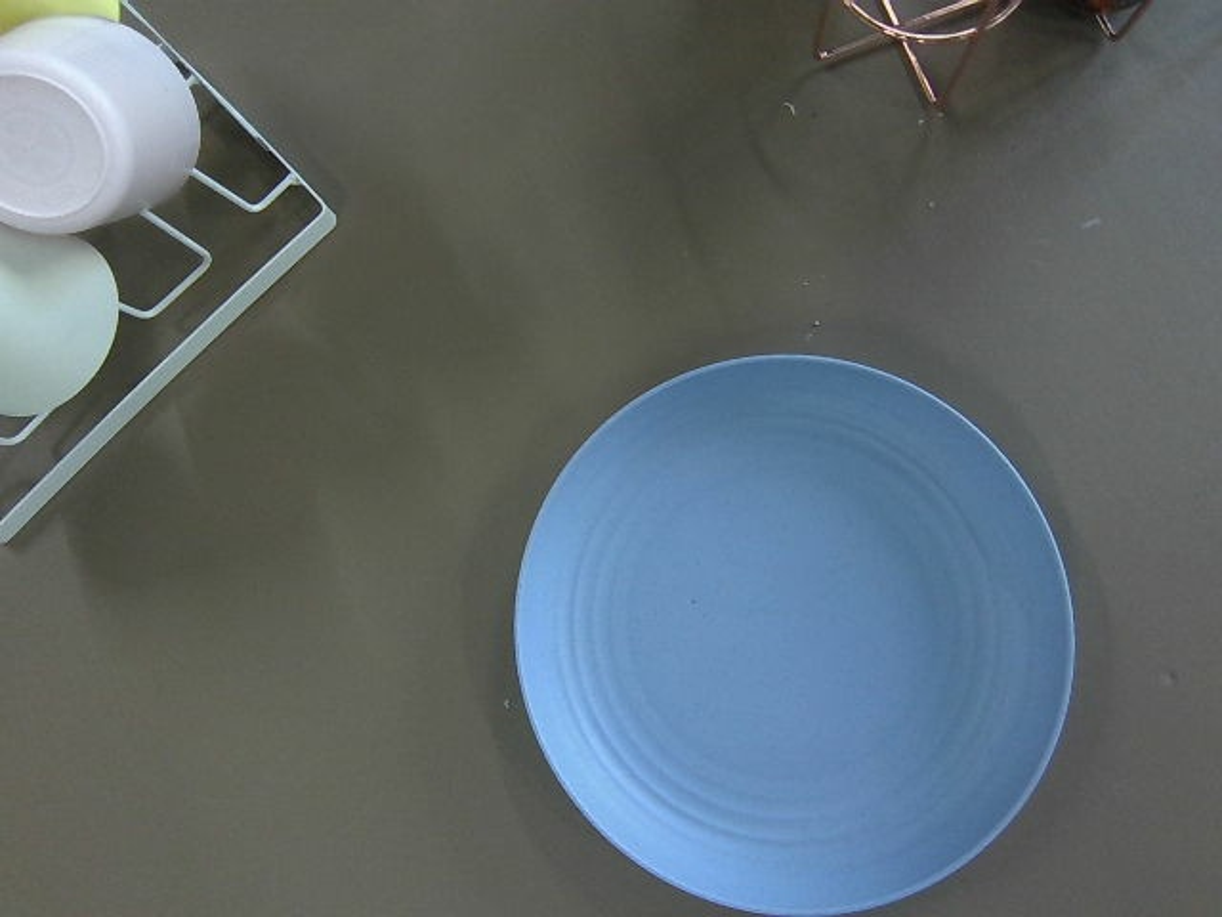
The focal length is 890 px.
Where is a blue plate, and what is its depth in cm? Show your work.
Pixel: (795, 616)
Opposite edges: (516, 635), (1072, 635)
Size in pixels = 1072 - 516 = 556 px
Physical size ≈ 22.6 cm
Depth = focal length * physical size / size in pixels = 890 * 22.6 / 556 = 36.2 cm
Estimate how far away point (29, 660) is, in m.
0.419
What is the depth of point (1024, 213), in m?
0.407
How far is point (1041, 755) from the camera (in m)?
0.350
